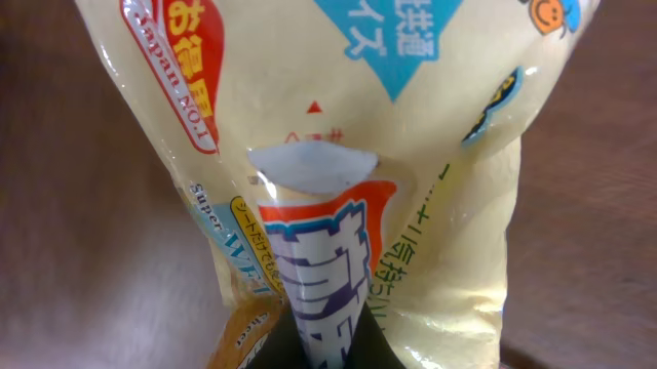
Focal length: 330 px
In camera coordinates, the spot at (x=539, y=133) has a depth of one hundred ninety-six millimetres.
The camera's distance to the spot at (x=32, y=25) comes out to three hundred twelve millimetres.
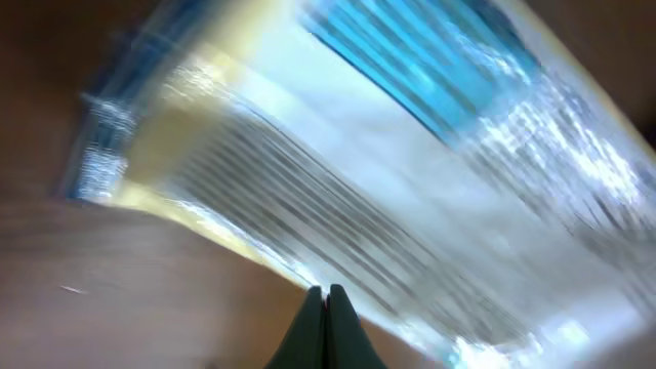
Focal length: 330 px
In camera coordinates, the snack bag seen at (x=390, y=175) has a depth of one hundred forty-three millimetres.
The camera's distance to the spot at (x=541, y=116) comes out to one hundred twenty-eight millimetres.
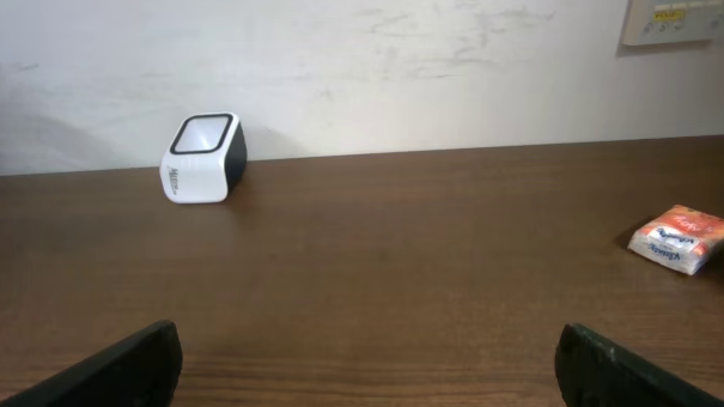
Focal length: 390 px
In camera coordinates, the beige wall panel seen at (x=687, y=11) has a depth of five hundred fifteen millimetres.
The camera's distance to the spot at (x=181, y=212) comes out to five hundred fifteen millimetres.
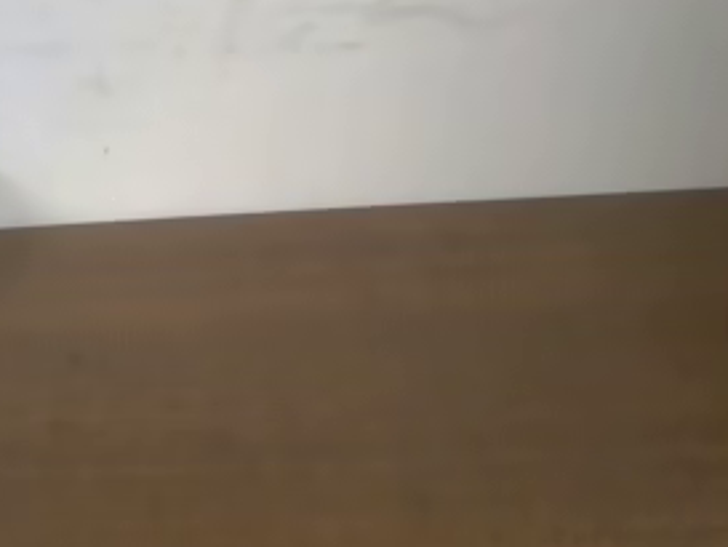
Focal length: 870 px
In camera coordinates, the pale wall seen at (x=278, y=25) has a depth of five hundred eighty-four millimetres.
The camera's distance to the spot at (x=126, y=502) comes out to three hundred fifty-three millimetres.
